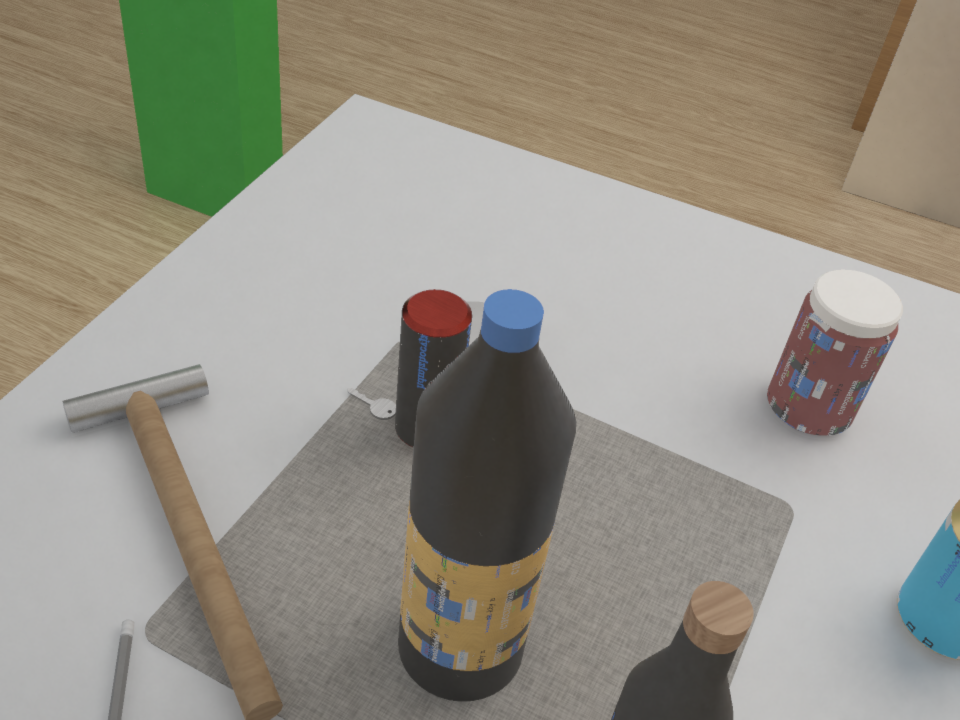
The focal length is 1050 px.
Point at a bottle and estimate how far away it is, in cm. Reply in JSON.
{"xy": [483, 504], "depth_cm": 55.9}
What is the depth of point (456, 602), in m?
0.626
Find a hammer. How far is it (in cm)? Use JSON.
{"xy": [186, 521], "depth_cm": 75.7}
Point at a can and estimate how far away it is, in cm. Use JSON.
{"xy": [427, 349], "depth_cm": 77.9}
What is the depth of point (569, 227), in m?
1.106
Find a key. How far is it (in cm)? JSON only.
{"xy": [377, 405], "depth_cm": 88.8}
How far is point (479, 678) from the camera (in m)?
0.686
